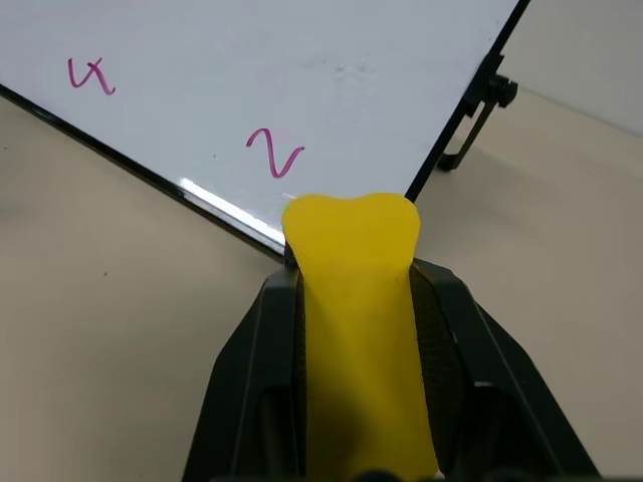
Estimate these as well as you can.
Relative to the camera, the eraser near (x=356, y=301) sits at a depth of 0.094 metres.
The distance from the camera to the surface at (x=325, y=140) is 0.196 metres.
The picture puts the surface at (x=361, y=35) at a depth of 0.211 metres.
The range from the camera to the surface at (x=448, y=55) is 0.203 metres.
The surface at (x=310, y=151) lies at roughly 0.194 metres from the camera.
In this image, the depth of the surface at (x=374, y=28) is roughly 0.211 metres.
The surface at (x=324, y=67) lies at roughly 0.207 metres from the camera.
